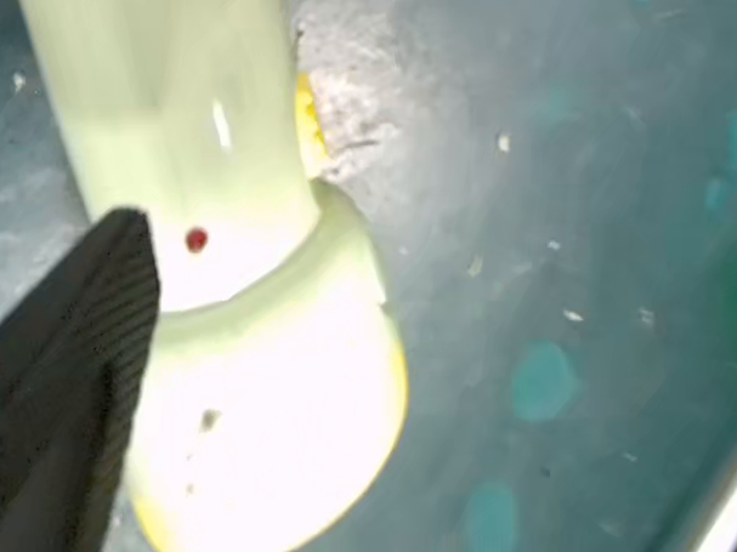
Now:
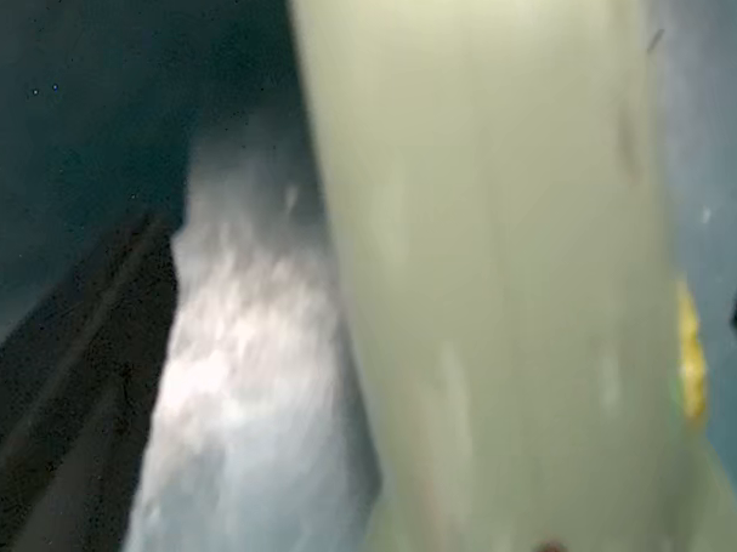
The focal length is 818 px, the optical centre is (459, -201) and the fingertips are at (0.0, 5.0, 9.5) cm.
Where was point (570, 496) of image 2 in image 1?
[206, 199]
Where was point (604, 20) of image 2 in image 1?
out of view
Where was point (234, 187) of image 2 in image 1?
out of view
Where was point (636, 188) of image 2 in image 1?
out of view
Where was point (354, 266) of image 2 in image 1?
[54, 80]
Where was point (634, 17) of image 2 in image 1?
out of view
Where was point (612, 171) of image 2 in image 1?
out of view
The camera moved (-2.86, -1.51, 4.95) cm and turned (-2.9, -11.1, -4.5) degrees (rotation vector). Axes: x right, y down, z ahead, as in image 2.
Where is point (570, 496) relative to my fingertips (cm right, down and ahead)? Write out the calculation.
Match in image 1: (206, 199)
Lens distortion: small
Without the rotation = (206, 199) rotated by (2.9, 11.1, 4.5) degrees = (349, 120)
Shift in y = 120 − 496 = -376 px
Pixels from centre = 120 − (-201) = 321 px
Depth = (focal length × move down − pixels from centre × move ahead) / shift = (818 × (-1.51) − 321 × 4.95) / (-376) = (-1235.18 − 1588.95) / (-376) = -2824.13 / (-376) = 7.5 cm
Right of the camera ≈ 1.0 cm
Down from the camera ≈ 6.0 cm
From the fingertips = (right, down, depth) − fingertips = (1.0, 6.0, 7.5) − (0.0, 5.0, 9.5) = (1.0, 1.0, -2.0) cm
If I closed now, would that point be between the fingertips? yes
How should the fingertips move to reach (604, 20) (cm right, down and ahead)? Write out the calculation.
Match in image 1: out of view, so can't triangulate
Estimated depth ≈ 7.6 cm
Right of the camera ≈ 1.4 cm
Down from the camera ≈ 1.9 cm
From the fingertips = (right, down, depth) − fingertips = (1.4, 1.9, 7.6) − (0.0, 5.0, 9.5) = (1.4, -3.1, -1.9) cm
If I closed now, would that point be between the fingertips? no
